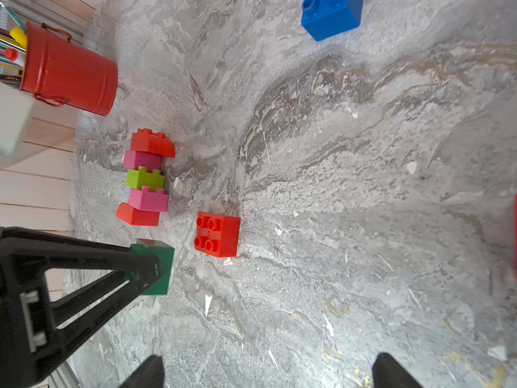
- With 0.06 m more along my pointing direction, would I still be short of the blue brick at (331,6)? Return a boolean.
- True
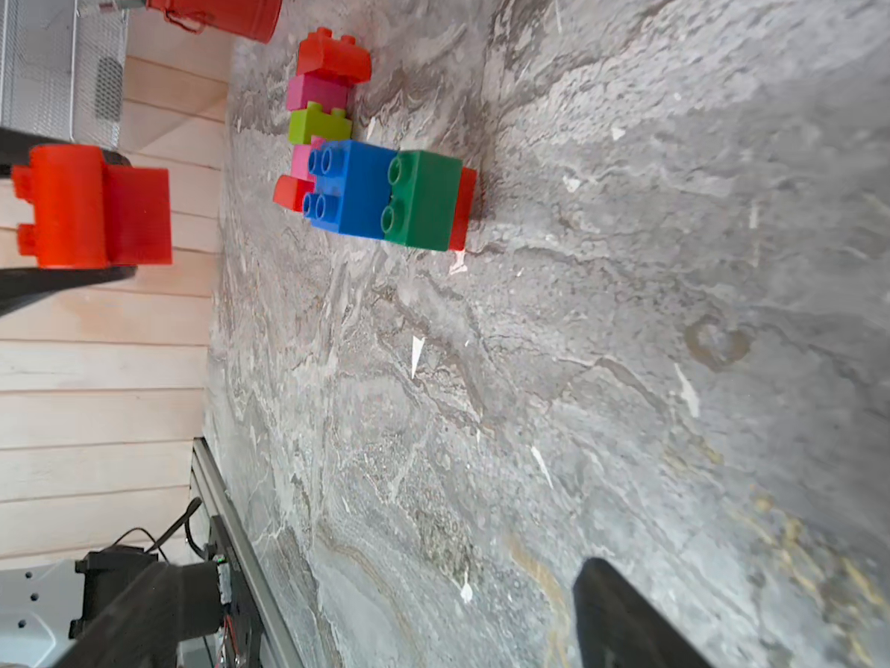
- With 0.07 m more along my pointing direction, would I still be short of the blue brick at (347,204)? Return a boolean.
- True
